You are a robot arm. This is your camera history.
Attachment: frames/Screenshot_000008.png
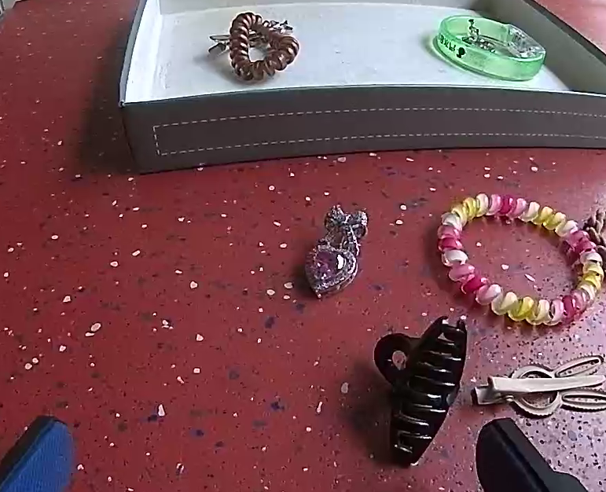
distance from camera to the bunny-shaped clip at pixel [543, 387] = 139 millimeters
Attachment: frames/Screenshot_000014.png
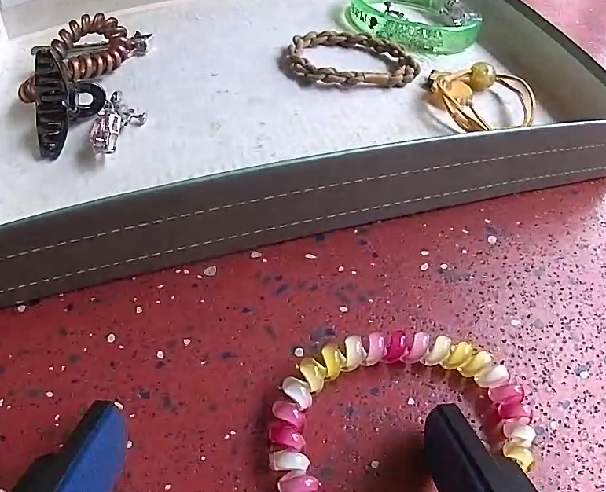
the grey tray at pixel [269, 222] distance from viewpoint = 145 millimeters
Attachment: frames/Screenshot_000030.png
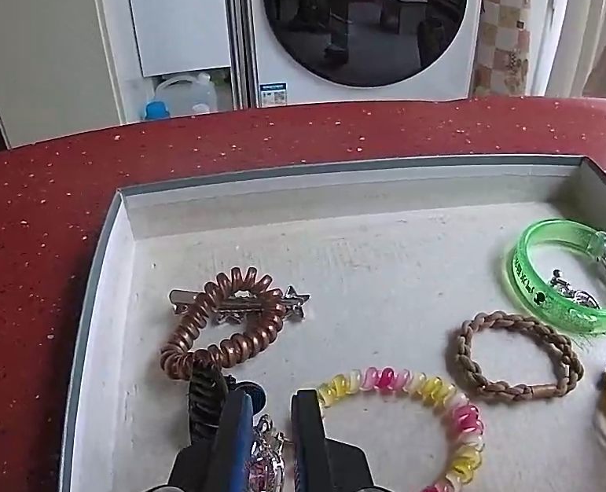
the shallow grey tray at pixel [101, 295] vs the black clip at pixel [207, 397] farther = the shallow grey tray
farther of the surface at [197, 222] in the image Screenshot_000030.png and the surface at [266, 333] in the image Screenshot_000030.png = the surface at [197, 222] in the image Screenshot_000030.png
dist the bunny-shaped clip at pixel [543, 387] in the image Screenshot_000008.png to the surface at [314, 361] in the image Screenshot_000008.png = 76 millimeters
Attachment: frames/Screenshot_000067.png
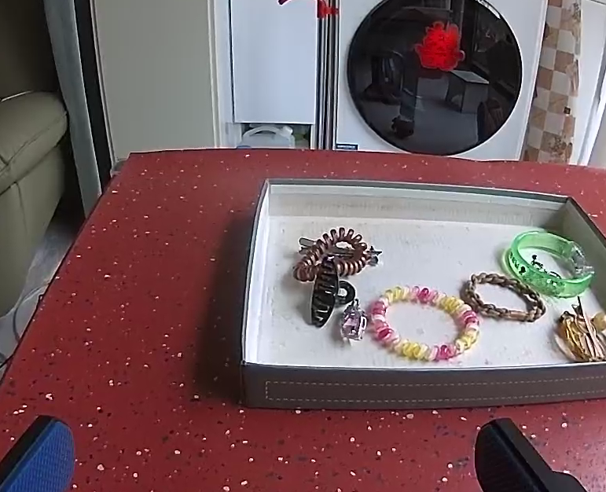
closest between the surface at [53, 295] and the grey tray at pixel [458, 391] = the grey tray at pixel [458, 391]
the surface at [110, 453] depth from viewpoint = 229 millimeters
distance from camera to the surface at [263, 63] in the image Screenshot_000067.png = 1266 millimeters
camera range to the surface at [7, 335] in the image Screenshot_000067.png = 1013 millimeters
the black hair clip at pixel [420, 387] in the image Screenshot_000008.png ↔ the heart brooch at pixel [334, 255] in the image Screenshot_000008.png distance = 58 millimeters
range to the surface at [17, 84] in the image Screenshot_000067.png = 1095 millimeters
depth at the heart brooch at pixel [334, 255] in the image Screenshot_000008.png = 166 millimeters
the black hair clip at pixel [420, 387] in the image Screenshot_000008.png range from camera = 124 millimeters
